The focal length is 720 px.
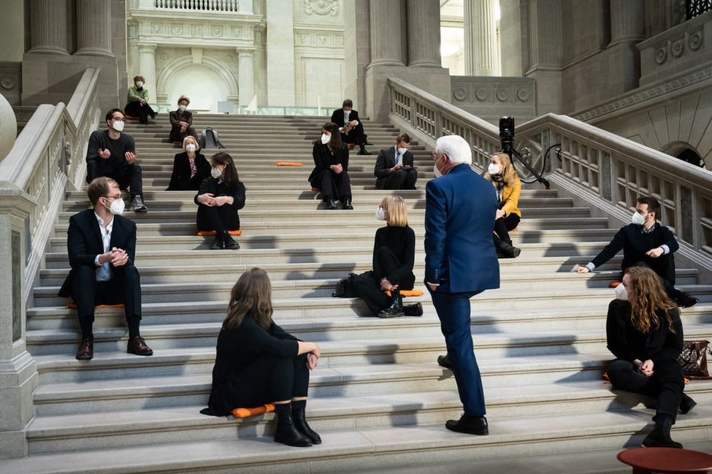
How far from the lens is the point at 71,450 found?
4.54 metres

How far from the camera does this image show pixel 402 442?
15.2 feet

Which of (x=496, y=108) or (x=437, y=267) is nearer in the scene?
(x=437, y=267)

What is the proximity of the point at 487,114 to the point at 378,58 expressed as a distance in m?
3.12

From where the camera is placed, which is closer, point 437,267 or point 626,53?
point 437,267

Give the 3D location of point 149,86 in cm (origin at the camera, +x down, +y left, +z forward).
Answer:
(-561, 771, 2705)

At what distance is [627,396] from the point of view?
5.43 metres

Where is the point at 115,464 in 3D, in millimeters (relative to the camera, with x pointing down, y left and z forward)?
(1338, 1415, 4270)

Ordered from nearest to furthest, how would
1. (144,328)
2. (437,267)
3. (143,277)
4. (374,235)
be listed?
(437,267), (144,328), (143,277), (374,235)

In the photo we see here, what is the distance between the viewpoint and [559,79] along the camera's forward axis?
17578 millimetres

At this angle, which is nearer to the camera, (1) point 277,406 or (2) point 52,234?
(1) point 277,406

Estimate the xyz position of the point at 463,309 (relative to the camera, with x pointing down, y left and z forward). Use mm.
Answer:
(460, -683, 4613)

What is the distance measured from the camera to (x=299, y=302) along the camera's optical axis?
662 cm

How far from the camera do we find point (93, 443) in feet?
15.0

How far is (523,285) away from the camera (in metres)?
7.47

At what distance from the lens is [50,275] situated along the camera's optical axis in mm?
6730

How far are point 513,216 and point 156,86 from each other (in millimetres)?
22066

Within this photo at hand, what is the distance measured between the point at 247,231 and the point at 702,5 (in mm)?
10466

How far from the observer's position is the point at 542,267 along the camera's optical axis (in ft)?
26.1

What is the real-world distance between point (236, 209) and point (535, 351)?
3.67m

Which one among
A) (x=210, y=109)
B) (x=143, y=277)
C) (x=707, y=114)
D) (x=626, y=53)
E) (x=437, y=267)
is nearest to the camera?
(x=437, y=267)

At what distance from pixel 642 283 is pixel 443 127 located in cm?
812

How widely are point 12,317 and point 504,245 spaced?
16.7 feet
